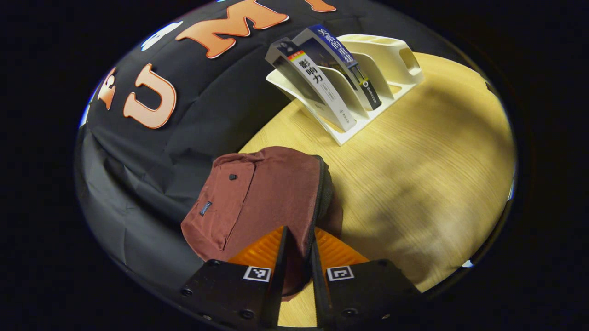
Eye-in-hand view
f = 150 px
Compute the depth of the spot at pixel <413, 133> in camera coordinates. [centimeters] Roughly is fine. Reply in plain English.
The spot at pixel <413, 133> appears at a camera distance of 18 centimeters.

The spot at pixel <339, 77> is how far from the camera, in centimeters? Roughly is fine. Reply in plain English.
The spot at pixel <339, 77> has a depth from the camera of 19 centimeters.

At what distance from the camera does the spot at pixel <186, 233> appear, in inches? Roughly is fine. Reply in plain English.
Measured from the camera, the spot at pixel <186, 233> is 9 inches away.

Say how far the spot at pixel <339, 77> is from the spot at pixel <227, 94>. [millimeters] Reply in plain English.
From the spot at pixel <339, 77> to the spot at pixel <227, 94> it is 451 millimeters.

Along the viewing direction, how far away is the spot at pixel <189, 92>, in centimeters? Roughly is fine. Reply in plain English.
From where the picture was taken, the spot at pixel <189, 92> is about 38 centimeters away.

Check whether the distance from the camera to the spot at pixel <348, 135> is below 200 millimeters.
no

